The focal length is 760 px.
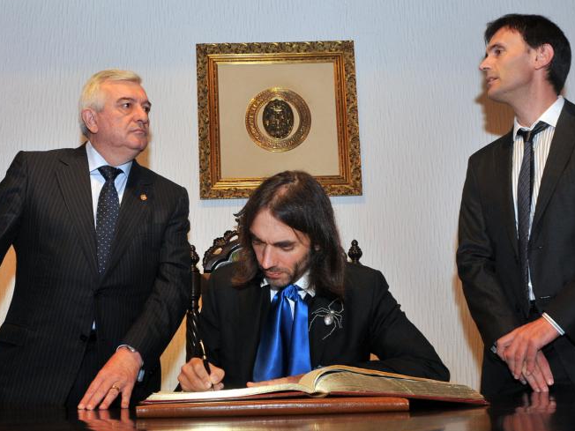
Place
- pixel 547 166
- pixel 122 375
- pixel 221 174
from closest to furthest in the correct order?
pixel 122 375, pixel 547 166, pixel 221 174

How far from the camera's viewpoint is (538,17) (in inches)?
119

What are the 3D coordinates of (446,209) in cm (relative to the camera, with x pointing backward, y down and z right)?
(-409, -3, 85)

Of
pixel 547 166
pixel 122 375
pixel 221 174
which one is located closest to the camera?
pixel 122 375

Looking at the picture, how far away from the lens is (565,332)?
2.35m

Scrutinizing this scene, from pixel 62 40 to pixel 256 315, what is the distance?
7.95 ft

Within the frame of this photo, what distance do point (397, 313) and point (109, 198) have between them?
1.10m

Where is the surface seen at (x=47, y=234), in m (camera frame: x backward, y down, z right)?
(-2.60, 0.07, -0.83)

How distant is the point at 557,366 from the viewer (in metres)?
2.43

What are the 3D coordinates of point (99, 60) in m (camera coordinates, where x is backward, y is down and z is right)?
(-4.12, -0.84, -1.02)

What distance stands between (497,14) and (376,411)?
3341 mm

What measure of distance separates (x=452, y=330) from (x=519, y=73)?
5.11 feet

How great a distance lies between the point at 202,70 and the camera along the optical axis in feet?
13.5

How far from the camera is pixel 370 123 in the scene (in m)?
4.15

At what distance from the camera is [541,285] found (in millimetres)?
2535

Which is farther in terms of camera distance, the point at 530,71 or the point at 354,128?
the point at 354,128

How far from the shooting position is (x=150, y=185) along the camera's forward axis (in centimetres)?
285

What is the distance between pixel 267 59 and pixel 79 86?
1.03 meters

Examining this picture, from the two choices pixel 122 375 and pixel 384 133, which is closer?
pixel 122 375

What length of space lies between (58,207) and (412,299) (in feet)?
6.75

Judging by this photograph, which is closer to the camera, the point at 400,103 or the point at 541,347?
the point at 541,347

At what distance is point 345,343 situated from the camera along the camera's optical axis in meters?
2.38

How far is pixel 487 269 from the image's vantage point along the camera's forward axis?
267 cm
